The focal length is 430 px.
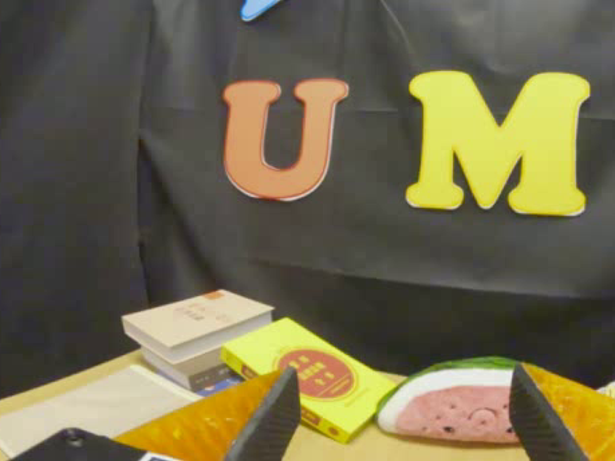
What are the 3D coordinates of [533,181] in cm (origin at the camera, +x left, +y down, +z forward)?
(-43.2, -10.3, 74.6)

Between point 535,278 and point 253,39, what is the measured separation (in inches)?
38.73

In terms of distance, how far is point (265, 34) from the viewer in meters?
1.058

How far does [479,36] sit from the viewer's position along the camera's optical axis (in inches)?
30.02

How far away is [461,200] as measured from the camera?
0.823 m

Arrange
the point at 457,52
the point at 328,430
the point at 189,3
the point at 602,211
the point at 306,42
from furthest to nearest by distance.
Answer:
the point at 189,3
the point at 306,42
the point at 457,52
the point at 602,211
the point at 328,430

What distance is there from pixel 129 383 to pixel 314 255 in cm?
58.6

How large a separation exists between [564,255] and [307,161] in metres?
0.613

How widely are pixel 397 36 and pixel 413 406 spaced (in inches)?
33.20

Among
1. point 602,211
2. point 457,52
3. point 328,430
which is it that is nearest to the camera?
point 328,430

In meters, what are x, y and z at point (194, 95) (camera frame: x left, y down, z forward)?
(0.343, -0.423, 1.164)

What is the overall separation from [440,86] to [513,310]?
554 millimetres

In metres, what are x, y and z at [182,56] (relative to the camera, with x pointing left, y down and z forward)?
(0.407, -0.570, 1.173)

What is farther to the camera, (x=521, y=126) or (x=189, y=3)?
(x=189, y=3)

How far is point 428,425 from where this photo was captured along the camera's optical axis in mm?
553

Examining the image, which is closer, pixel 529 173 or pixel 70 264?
pixel 529 173

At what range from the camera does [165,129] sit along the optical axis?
1.197m

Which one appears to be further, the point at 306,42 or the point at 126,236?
the point at 126,236

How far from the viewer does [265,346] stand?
0.734 meters

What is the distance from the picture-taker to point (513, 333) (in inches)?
30.94

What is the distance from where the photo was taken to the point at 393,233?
0.900 m

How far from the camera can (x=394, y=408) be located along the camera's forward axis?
0.582 m

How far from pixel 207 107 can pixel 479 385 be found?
1.026 meters
